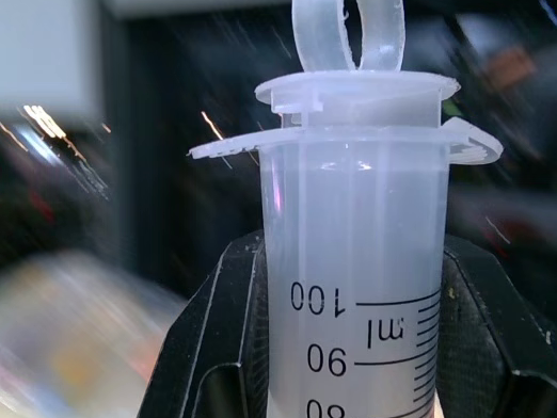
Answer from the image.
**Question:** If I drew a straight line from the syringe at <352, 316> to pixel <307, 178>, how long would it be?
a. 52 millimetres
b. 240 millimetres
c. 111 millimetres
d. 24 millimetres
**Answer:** d

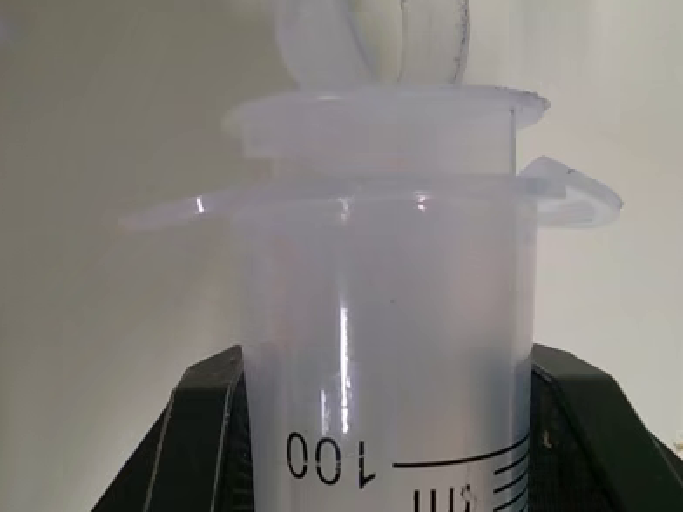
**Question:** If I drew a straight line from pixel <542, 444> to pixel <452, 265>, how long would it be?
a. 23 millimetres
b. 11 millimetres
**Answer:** a

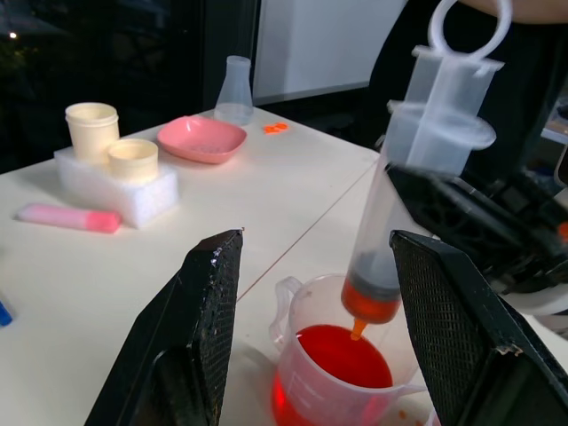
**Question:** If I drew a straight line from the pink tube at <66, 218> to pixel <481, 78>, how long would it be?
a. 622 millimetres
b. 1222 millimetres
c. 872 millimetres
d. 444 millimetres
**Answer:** d

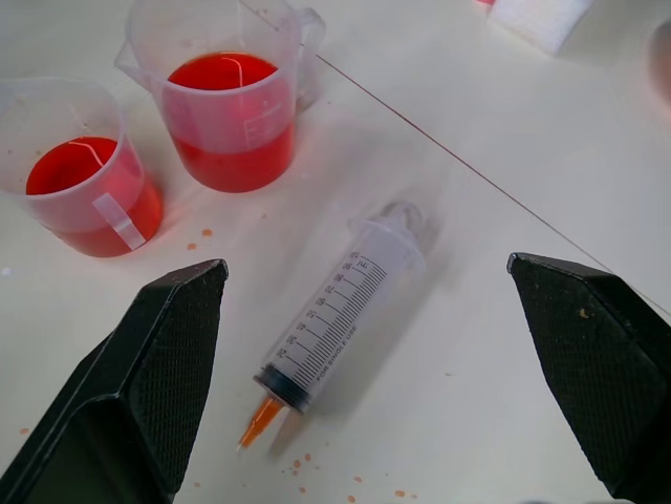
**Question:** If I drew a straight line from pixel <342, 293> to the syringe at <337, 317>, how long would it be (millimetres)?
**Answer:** 16 millimetres

